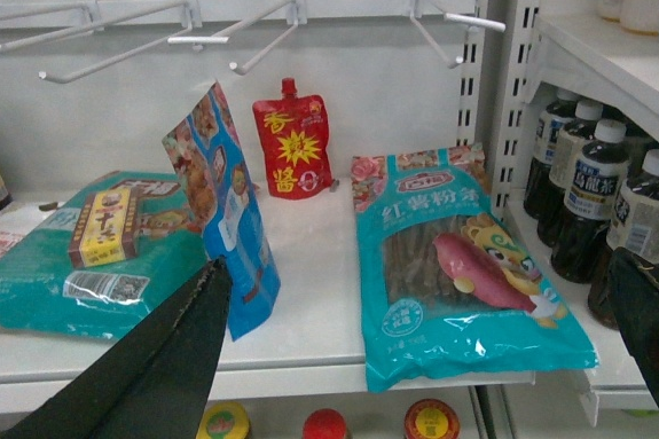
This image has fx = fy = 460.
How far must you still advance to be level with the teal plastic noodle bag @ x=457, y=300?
I'd say 24.3 cm.

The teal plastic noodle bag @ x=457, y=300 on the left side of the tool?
No

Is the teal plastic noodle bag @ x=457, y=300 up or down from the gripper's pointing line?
It's down in the gripper's frame.

